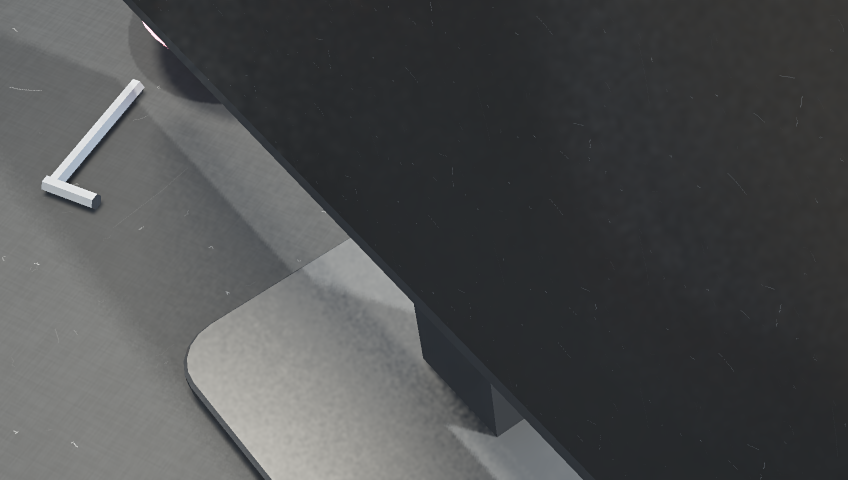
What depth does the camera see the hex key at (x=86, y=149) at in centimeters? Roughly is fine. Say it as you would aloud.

Eighty-eight centimetres.

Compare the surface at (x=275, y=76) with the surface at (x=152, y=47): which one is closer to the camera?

The surface at (x=275, y=76).

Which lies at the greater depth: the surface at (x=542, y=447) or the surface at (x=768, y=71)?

The surface at (x=542, y=447).

